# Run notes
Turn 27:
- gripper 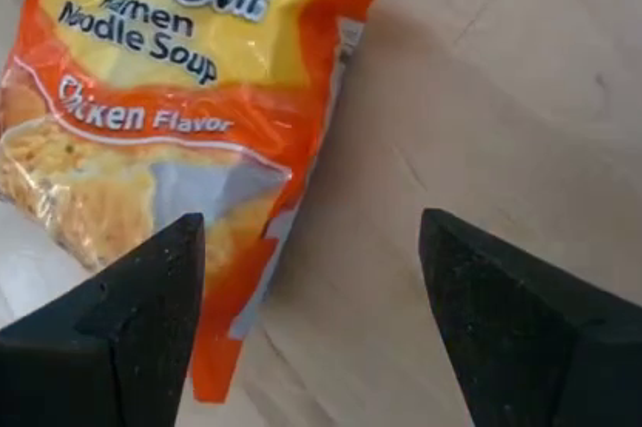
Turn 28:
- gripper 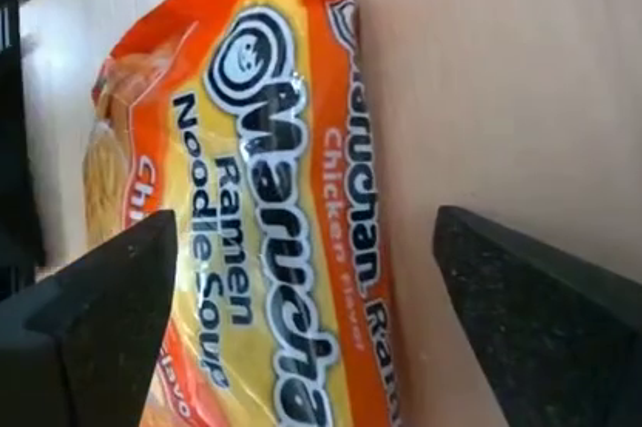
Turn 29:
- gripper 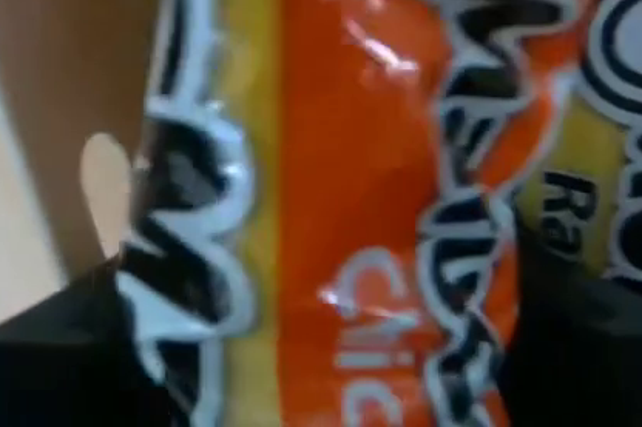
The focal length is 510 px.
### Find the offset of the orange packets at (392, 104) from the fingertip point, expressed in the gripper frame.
0.3 centimetres right, 4.1 centimetres up, 4.3 centimetres back

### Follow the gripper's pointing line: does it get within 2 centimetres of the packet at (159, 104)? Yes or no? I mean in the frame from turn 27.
No

